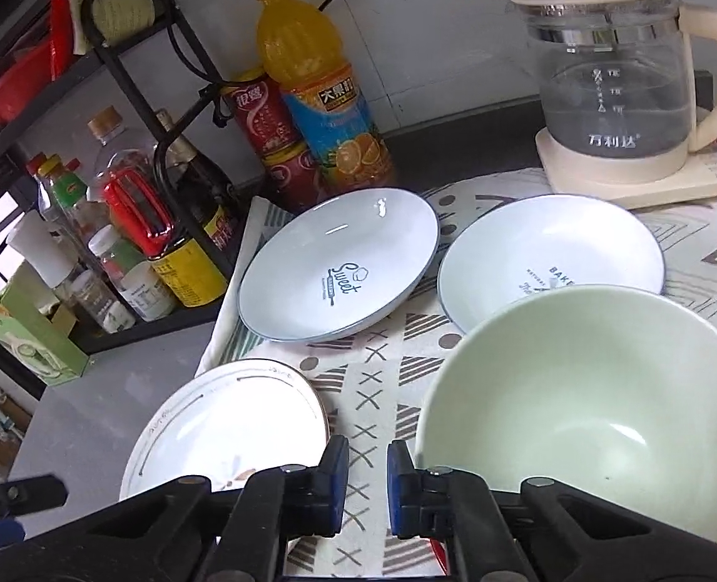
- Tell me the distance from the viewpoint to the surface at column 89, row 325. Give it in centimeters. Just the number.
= 57.2
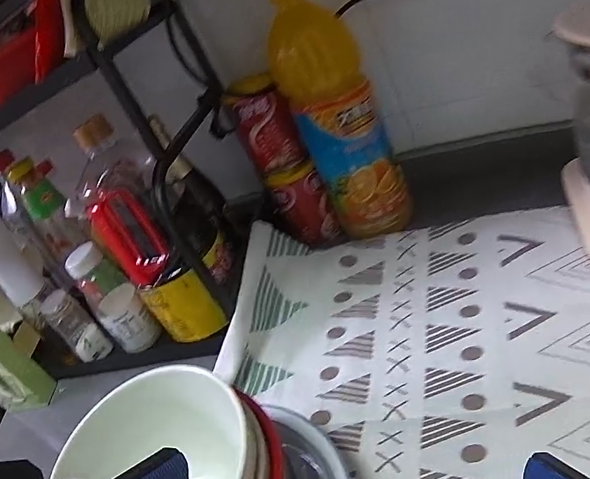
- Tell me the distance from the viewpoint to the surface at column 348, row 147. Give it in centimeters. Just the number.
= 48.7
